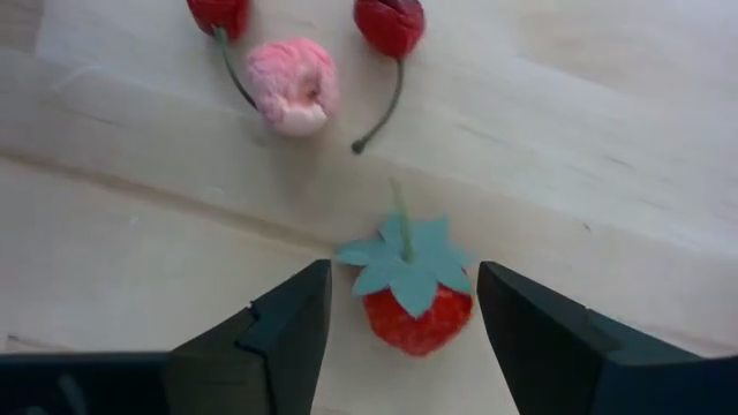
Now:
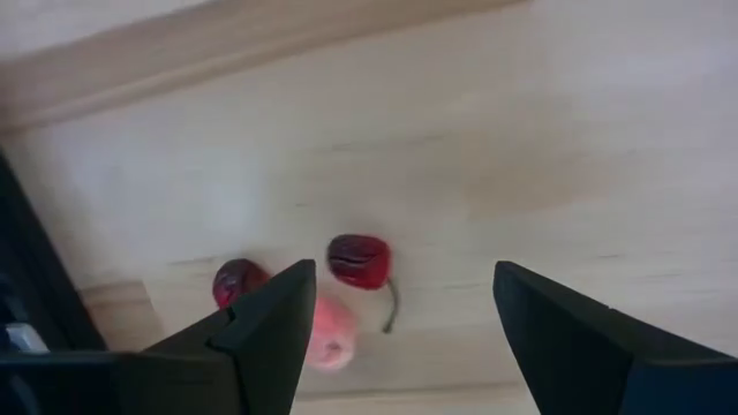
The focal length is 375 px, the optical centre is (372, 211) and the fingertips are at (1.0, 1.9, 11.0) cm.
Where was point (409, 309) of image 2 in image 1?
[396, 132]
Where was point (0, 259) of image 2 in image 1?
out of view
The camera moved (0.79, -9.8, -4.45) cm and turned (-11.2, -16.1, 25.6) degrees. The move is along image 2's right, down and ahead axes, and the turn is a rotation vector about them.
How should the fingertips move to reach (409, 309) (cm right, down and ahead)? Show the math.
Same point in image 1: (396, 132)
Lens distortion: small
Corrected for the turn = (396, 132) rotated by (11.2, 16.1, -25.6) degrees = (449, 19)
Shift in y = 19 - 309 = -290 px
Pixels from centre = 19 - 211 = -192 px
Depth = (focal length × move down - pixels from centre × move ahead) / shift = (375 × (-9.8) - (-192) × (-4.45)) / (-290) = (-3675 - 854.4) / (-290) = -4529.4 / (-290) = 15.6 cm
Right of the camera = (x - centre x) × depth / focal length = (409 - 372) × 15.6 / 375 = 1.5 cm
Down from the camera = (y - centre y) × depth / focal length = (309 - 211) × 15.6 / 375 = 4.1 cm
Offset = (right, down, depth) - fingertips = (1.5, 4.1, 15.6) - (1.0, 1.9, 11.0) = (0.5, 2.2, 4.6) cm
Is that point where the fingertips would close? no
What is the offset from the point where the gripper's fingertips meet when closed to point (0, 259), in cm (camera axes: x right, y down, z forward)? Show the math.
Same point in image 1: out of view, so can't triangulate
Depth by eye ≈ 14.7 cm
Right of the camera ≈ -14.8 cm
Down from the camera ≈ 1.9 cm
Offset = (right, down, depth) - fingertips = (-14.8, 1.9, 14.7) - (1.0, 1.9, 11.0) = (-15.8, 0.0, 3.7) cm
Is that point where the fingertips would close? no
